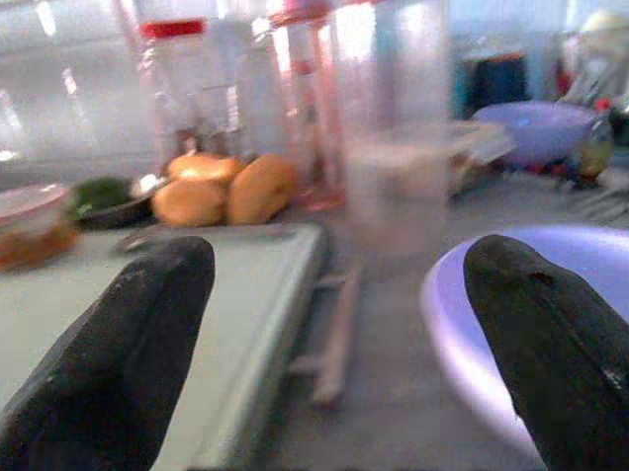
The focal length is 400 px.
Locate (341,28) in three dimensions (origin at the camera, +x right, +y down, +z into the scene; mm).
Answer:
(18, -140, 271)

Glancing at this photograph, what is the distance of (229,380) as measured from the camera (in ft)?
0.672

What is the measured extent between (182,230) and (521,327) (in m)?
0.360

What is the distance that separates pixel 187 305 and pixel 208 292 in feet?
0.049

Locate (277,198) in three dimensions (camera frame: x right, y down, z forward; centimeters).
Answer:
(-4.0, -4.0, 44.0)

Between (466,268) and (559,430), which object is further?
(466,268)

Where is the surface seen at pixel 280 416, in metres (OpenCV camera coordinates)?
(-0.017, 0.089, 0.197)

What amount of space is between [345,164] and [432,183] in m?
0.070

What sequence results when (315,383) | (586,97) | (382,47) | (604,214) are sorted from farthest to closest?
(586,97)
(604,214)
(382,47)
(315,383)

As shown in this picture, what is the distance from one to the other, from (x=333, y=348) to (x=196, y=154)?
376 mm

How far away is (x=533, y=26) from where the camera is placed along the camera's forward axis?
56.8 centimetres

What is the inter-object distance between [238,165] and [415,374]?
33.4 centimetres

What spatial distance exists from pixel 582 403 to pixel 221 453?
0.489 ft

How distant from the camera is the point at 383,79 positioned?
10.56 inches

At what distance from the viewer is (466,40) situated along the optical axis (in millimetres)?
562

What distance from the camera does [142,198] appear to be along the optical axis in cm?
48.1

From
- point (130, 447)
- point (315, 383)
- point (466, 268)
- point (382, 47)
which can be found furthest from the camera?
point (382, 47)

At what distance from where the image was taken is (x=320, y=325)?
25.7 centimetres

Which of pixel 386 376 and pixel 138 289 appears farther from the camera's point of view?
pixel 386 376

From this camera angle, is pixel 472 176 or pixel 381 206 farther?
pixel 472 176

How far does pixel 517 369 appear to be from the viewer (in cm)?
7.7

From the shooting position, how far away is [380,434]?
0.610 feet

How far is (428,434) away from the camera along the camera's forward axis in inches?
7.19
